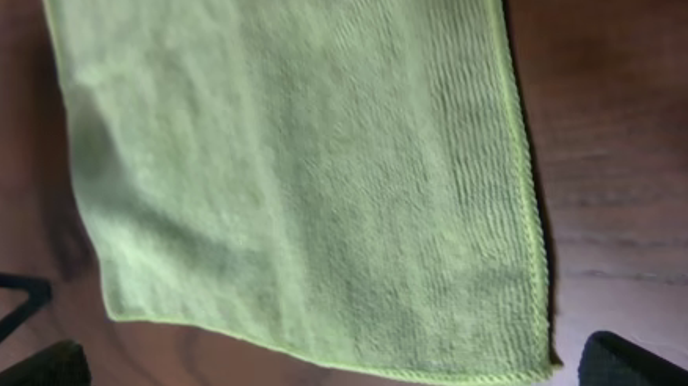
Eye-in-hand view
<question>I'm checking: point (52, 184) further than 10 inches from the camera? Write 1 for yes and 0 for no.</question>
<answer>1</answer>
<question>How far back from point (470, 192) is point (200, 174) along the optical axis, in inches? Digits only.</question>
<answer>3.6</answer>
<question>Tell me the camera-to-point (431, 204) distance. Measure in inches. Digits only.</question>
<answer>6.7</answer>
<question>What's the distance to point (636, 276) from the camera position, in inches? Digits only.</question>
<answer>5.3</answer>
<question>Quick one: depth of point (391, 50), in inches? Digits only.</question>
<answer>6.8</answer>
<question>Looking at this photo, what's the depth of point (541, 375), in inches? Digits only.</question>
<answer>6.1</answer>
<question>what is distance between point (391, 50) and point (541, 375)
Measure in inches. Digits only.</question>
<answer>4.5</answer>
